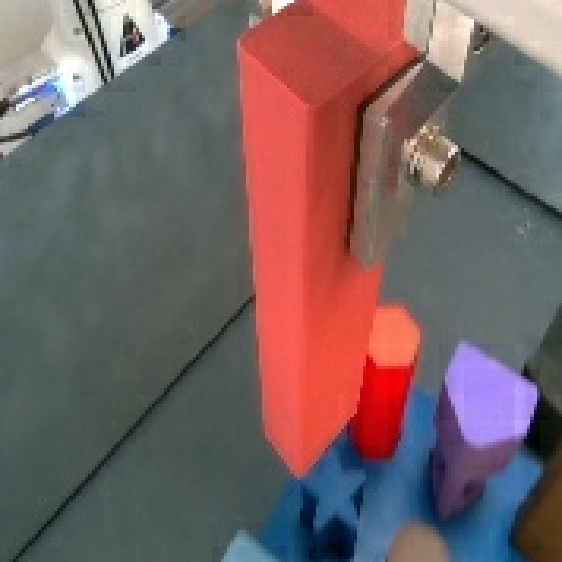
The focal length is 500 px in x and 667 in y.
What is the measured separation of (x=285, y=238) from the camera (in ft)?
0.473

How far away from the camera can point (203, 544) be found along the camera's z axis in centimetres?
41.3

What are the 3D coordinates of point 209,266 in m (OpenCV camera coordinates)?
(-0.071, -0.011, 0.506)

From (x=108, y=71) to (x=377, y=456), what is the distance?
1.433 feet

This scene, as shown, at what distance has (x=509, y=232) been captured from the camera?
0.563m

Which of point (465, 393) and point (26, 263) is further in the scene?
point (26, 263)

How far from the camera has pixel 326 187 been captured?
131mm

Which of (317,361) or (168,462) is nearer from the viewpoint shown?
(317,361)

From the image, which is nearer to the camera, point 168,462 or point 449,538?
point 449,538

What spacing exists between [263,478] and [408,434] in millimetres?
132

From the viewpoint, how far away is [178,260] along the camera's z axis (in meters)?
0.489

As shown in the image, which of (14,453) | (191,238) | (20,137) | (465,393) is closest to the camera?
(465,393)

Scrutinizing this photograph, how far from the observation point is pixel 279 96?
118 millimetres

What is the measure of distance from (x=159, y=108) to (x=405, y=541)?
36.0 centimetres

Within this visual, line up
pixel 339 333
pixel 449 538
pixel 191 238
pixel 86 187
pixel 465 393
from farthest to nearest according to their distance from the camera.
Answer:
1. pixel 191 238
2. pixel 86 187
3. pixel 449 538
4. pixel 465 393
5. pixel 339 333

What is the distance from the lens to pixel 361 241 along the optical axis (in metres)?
0.141

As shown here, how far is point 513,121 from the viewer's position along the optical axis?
1.940 ft

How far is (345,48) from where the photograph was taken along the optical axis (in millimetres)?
120

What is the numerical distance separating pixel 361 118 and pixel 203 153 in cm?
39.7

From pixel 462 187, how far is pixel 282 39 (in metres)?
0.535

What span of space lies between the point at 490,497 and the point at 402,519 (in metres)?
0.070

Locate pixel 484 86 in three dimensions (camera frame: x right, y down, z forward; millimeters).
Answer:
(256, -183, 612)

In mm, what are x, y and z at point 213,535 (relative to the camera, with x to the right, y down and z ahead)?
(-57, 161, 416)
